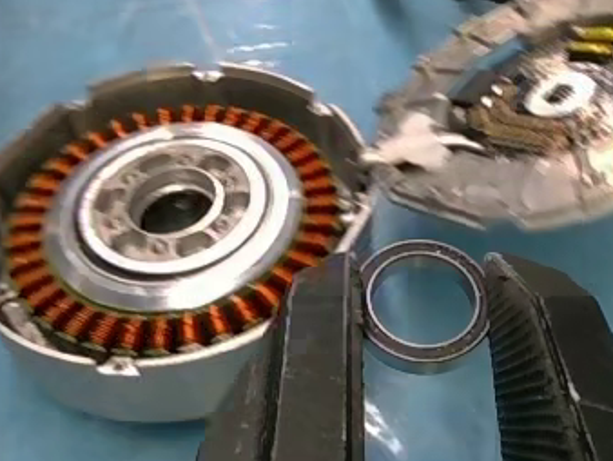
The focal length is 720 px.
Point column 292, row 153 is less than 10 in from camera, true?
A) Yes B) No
A

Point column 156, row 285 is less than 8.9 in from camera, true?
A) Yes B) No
A

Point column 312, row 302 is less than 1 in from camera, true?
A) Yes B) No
B

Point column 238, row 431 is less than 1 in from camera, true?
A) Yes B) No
B

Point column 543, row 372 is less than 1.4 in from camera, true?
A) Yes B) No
B

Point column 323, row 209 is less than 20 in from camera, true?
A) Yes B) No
A

